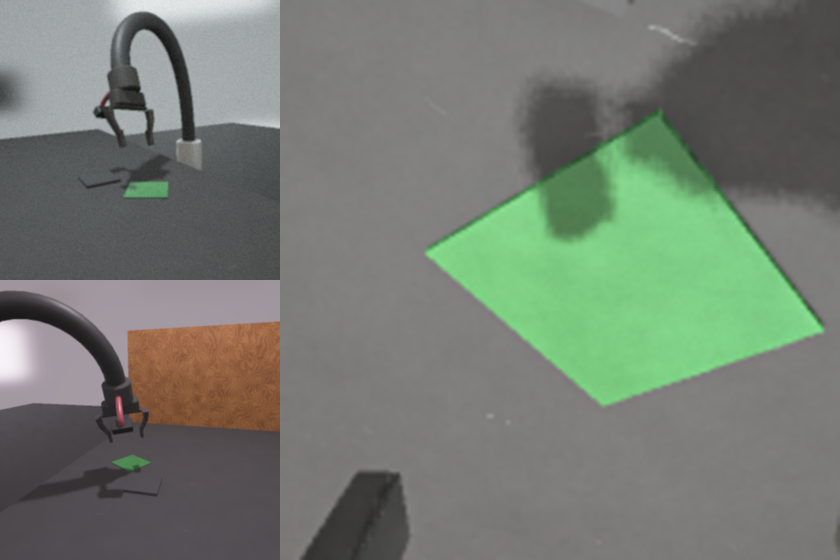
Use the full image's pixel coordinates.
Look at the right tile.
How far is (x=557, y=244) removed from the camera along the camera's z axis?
0.21 meters

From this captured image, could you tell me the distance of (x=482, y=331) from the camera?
24.6cm

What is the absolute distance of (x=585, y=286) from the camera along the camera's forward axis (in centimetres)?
21.5

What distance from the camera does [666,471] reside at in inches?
11.27

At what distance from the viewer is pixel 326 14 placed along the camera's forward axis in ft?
0.57

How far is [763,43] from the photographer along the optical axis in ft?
0.51

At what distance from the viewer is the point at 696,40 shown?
0.16 meters

